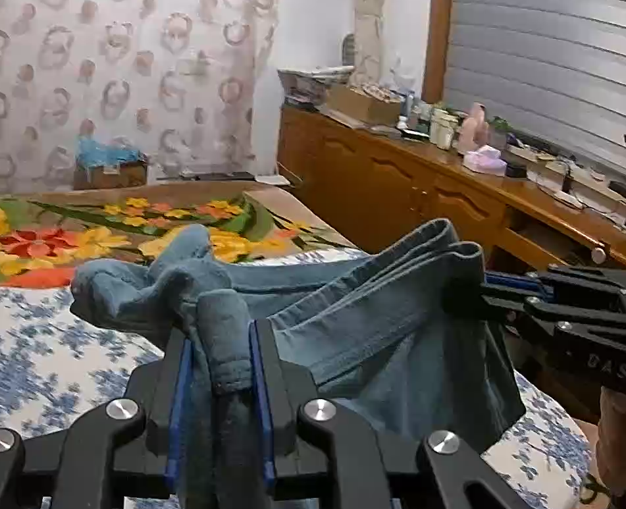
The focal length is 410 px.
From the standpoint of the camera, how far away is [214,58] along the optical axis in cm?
201.8

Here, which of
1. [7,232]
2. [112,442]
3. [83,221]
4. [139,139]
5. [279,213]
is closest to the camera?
[112,442]

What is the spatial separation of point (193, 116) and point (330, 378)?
2.221 meters

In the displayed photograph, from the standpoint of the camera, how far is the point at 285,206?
1.626 metres

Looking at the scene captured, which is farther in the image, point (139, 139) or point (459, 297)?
point (139, 139)

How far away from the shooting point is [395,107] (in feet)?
6.654

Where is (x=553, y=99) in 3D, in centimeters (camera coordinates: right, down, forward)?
(115.9, -67.3, 155.4)

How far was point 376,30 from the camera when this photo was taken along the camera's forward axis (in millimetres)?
2112

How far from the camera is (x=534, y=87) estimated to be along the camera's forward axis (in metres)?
1.620

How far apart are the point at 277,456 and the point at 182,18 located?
2.259 metres

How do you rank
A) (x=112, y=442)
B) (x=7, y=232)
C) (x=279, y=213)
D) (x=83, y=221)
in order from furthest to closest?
(x=279, y=213)
(x=83, y=221)
(x=7, y=232)
(x=112, y=442)

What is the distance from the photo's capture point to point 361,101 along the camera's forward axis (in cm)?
199.3

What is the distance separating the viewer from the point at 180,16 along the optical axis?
1806mm

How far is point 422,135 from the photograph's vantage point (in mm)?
1986

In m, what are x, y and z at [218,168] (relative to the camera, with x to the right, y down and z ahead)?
(-0.548, -0.503, 2.314)

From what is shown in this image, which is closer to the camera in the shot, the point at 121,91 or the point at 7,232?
the point at 7,232

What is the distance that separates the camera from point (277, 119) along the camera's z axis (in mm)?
2424

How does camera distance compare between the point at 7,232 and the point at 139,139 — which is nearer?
the point at 7,232

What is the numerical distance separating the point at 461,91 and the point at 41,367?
2.188 m

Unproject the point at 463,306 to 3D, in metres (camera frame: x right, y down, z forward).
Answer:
(0.071, 0.024, 0.181)

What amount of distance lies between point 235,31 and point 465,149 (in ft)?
4.511

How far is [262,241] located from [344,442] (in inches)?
47.68

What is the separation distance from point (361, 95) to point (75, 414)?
6.586 feet
